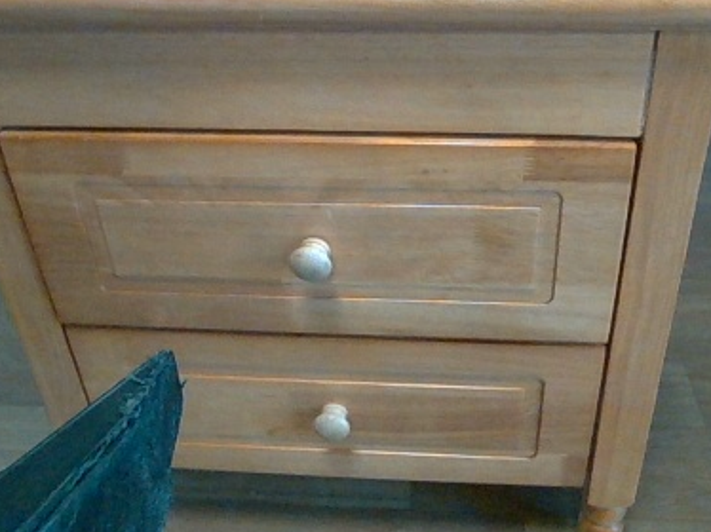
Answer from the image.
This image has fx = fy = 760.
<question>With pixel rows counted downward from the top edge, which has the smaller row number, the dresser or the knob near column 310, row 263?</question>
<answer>The dresser.</answer>
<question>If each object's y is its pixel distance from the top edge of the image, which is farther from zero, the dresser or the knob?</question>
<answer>The knob.</answer>
